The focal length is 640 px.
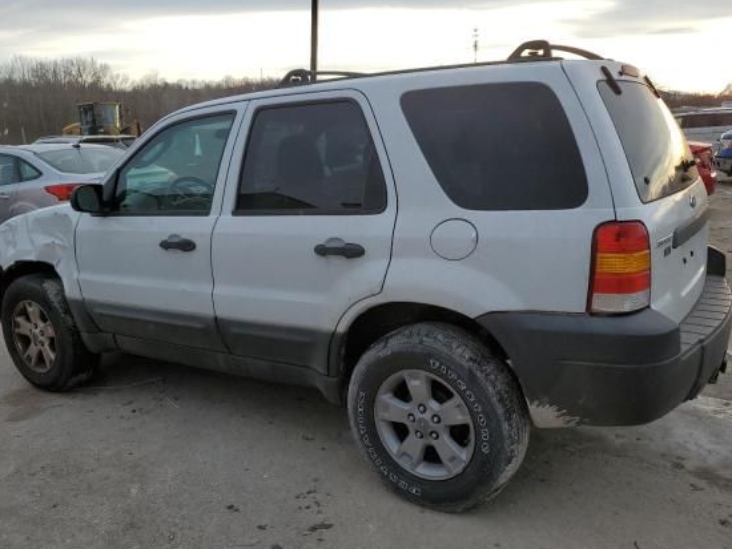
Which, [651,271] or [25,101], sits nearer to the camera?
[651,271]

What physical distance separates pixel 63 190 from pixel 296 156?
231 inches

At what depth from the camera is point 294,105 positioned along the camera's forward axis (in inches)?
123

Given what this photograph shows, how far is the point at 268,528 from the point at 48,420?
1.96 m

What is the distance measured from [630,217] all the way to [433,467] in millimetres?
1377

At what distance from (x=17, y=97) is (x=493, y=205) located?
76.4m

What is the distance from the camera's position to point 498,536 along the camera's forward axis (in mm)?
2644

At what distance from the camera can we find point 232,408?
3993 mm

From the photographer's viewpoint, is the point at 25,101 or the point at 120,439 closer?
the point at 120,439

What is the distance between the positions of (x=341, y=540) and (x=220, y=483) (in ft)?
2.58

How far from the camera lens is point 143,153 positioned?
12.3ft

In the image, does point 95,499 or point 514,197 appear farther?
point 95,499

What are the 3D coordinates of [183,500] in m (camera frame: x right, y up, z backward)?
(-0.86, -1.07, -3.01)

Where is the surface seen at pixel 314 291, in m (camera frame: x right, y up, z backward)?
(-0.24, -0.08, -2.99)

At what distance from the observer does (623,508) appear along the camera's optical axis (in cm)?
281

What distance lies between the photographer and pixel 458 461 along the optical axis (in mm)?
2718

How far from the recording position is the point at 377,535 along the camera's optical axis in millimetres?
2692

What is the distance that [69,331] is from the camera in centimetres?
416

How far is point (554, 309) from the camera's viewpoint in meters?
2.39

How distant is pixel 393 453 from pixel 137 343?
6.03 ft

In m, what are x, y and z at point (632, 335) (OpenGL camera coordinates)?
(0.97, -0.22, -2.29)

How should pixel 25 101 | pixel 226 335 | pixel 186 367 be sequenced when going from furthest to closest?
pixel 25 101, pixel 186 367, pixel 226 335

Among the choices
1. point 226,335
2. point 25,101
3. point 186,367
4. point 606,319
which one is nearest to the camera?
point 606,319
